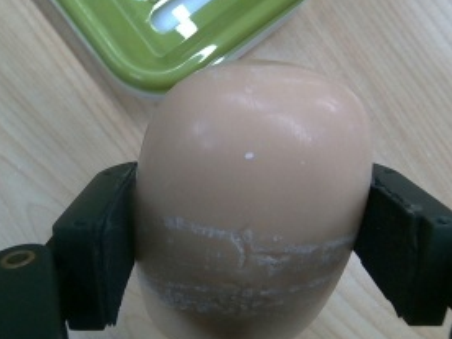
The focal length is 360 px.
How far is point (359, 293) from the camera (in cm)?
17.2
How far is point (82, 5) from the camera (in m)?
0.121
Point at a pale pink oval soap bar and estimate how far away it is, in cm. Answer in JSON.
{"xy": [251, 190], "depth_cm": 7.4}
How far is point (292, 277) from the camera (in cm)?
8.0
